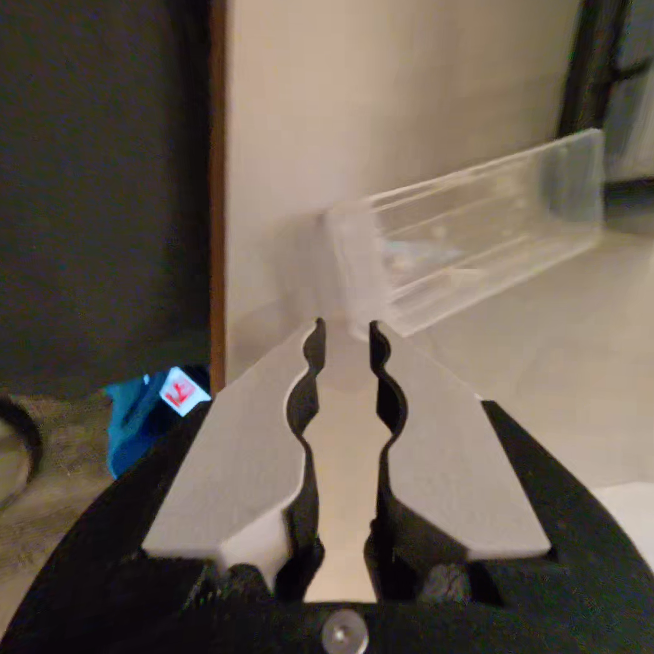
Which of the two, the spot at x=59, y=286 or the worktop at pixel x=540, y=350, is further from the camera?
worktop at pixel x=540, y=350

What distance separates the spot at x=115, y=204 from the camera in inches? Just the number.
6.6

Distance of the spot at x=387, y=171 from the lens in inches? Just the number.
7.6

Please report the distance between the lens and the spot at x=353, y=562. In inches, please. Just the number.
8.5

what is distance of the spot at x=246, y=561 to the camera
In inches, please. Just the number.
2.5

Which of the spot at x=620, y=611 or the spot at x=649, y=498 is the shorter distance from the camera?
spot at x=620, y=611

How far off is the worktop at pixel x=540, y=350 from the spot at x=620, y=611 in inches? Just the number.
9.4

